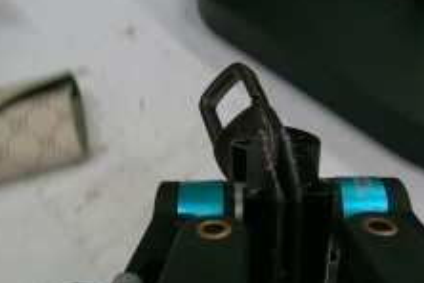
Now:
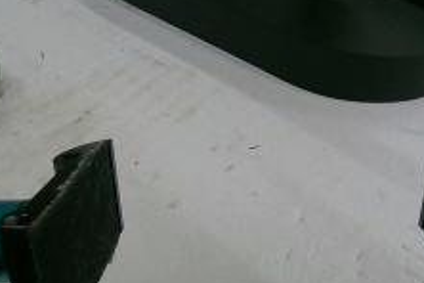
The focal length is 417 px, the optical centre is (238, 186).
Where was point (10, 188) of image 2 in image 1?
[117, 262]
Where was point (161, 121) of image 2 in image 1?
hidden
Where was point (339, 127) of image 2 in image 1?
out of view
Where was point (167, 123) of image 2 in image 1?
hidden
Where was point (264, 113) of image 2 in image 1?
hidden
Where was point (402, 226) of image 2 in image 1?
out of view
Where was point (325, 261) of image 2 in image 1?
out of view
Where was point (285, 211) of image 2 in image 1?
out of view
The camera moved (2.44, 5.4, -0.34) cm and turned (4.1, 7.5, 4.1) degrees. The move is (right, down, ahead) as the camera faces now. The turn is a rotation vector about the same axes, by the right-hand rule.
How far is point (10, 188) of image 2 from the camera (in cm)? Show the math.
Match in image 1: (117, 262)
Lens distortion: small
Corrected for the turn = (117, 262) rotated by (-4.1, -7.5, -4.1) degrees = (60, 309)
Disparity in y = 309 − 188 = 121 px
Pixels from centre = 309 − 186 = 123 px
Depth = (focal length × move down − pixels from centre × move ahead) ÷ disparity = (417 × 5.4 − 123 × (-0.34)) ÷ 121 = (2251.8 − (-41.82)) ÷ 121 = 2293.62 ÷ 121 = 19.0 cm
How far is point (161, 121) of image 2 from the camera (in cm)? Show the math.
Match in image 1: hidden, so can't triangulate
Depth by eye ≈ 21.6 cm
